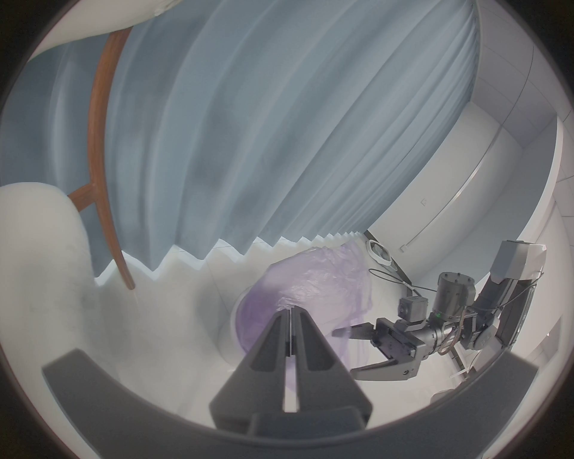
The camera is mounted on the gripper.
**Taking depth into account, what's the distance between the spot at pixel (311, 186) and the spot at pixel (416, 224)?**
Roughly 197.9 centimetres

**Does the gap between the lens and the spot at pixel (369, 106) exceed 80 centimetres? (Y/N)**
N

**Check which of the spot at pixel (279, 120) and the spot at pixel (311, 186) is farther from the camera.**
The spot at pixel (311, 186)

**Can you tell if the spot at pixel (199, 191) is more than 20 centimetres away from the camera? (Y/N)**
Y

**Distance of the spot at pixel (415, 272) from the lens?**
Roughly 176.5 centimetres

